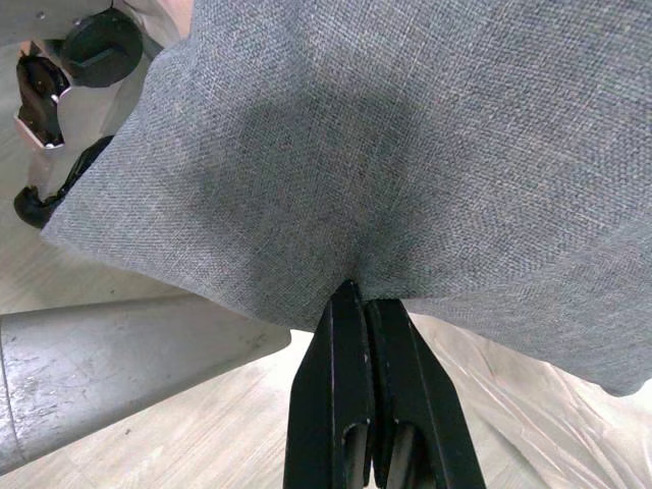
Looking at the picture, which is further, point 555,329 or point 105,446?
point 105,446

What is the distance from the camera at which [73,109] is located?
1.283 feet

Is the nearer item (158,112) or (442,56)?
(442,56)

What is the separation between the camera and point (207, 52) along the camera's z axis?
0.086m

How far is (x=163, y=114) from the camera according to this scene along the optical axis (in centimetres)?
9.3

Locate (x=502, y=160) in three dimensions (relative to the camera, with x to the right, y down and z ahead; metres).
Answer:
(0.032, -0.015, 0.075)

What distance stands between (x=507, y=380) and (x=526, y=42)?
0.381 metres

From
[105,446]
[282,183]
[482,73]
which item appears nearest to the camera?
[482,73]

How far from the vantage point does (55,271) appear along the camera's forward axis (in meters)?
0.658

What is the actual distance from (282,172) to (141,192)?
0.036 meters

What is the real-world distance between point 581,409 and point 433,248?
0.327 meters

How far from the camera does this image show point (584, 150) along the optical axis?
7.1 cm

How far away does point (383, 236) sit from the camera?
0.301 ft

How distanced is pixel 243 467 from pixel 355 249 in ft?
2.155

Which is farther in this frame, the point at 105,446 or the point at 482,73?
the point at 105,446

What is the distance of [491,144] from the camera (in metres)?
0.074

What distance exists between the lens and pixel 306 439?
0.064 meters

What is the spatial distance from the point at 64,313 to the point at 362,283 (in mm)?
147

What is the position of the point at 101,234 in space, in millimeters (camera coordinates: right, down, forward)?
(-59, -2, 108)

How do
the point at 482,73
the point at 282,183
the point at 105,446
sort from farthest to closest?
the point at 105,446 > the point at 282,183 > the point at 482,73

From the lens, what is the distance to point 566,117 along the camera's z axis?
7.0 cm

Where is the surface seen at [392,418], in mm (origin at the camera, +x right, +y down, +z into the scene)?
(10, 28, 66)

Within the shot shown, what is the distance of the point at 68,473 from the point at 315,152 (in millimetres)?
742
